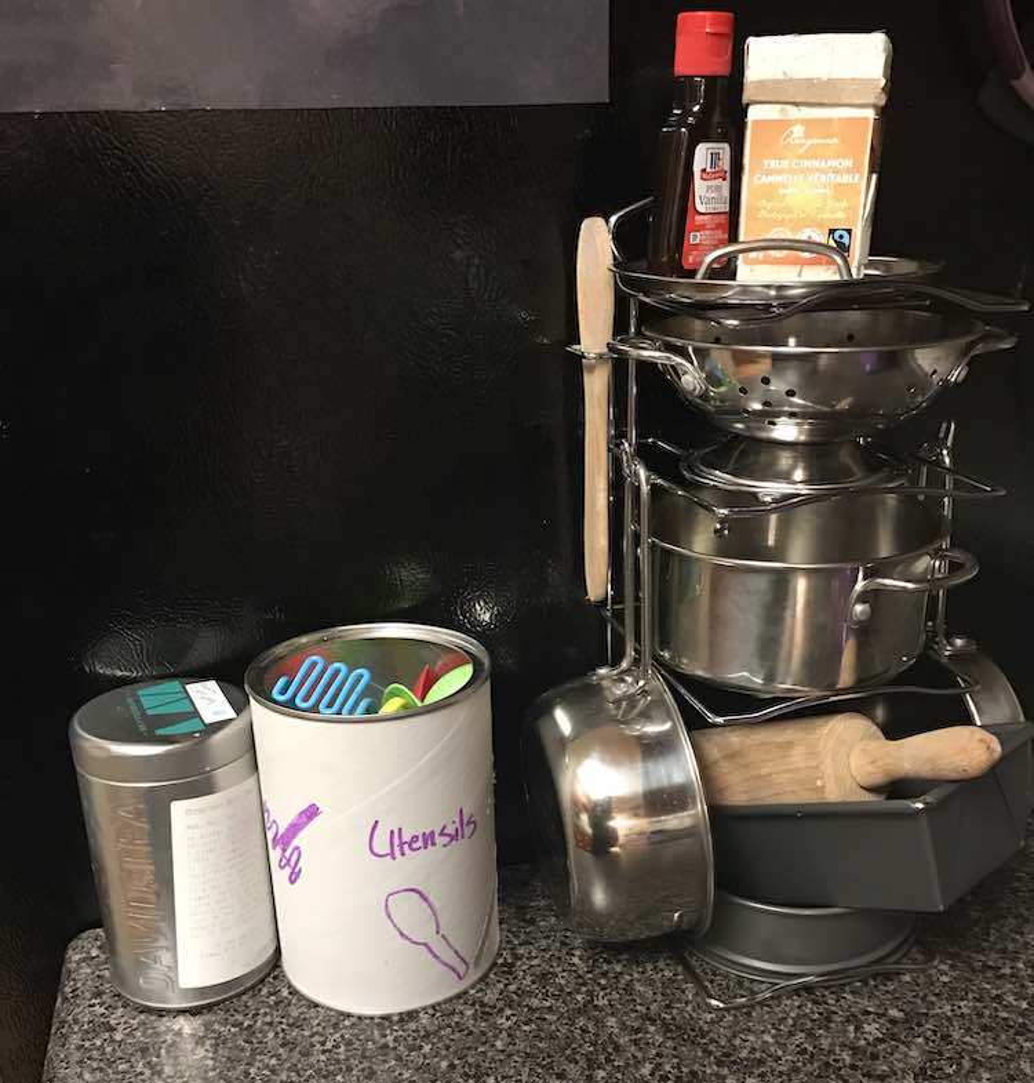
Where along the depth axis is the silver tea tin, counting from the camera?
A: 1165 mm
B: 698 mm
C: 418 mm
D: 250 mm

B

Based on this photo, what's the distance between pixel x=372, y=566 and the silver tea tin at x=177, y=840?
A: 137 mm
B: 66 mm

A

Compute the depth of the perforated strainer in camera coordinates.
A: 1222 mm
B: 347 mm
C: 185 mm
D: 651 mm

D

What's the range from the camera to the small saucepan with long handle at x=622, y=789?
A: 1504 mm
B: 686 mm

B

